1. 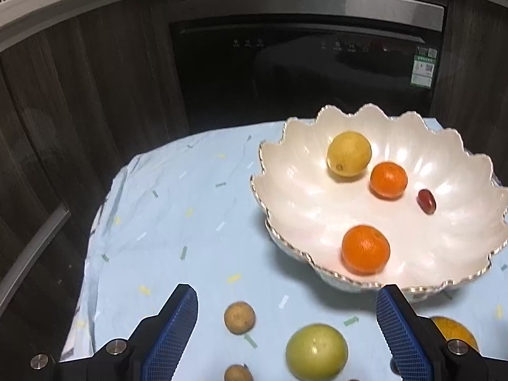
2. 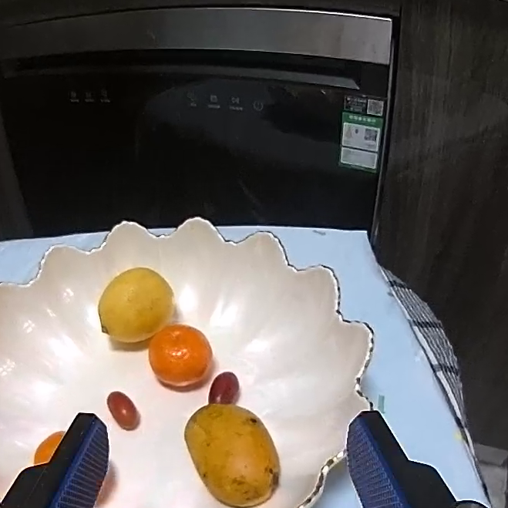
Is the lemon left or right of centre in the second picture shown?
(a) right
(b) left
b
